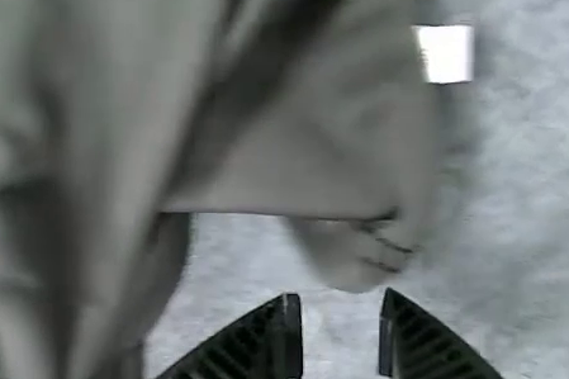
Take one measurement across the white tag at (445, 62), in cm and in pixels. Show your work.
Real span: about 1.7 cm
Endpoints: (444, 23), (447, 84)
Apparent span = sqrt((447 - 444)^2 + (84 - 23)^2) = 61 px
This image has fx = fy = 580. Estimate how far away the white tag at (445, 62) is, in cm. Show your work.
Distance = focal length * real span / apparent span = 580 * 1.7 / 61 = 16.2 cm
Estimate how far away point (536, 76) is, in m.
0.163
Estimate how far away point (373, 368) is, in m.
0.181
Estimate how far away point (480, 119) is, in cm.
16.6
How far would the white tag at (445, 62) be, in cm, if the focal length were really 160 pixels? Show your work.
Distance = focal length * real span / apparent span = 160 * 1.7 / 61 = 4.5 cm
